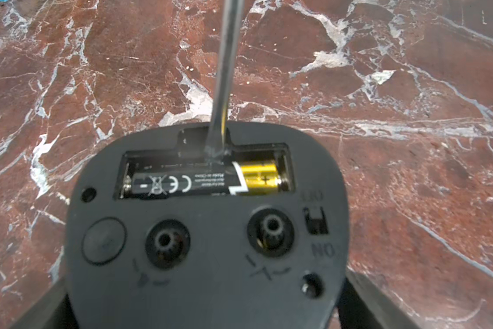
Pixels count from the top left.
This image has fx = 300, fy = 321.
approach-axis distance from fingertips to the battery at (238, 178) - 6mm
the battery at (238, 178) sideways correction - 7mm to the right
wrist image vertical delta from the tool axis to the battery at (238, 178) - 36mm up
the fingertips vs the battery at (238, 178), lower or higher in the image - lower
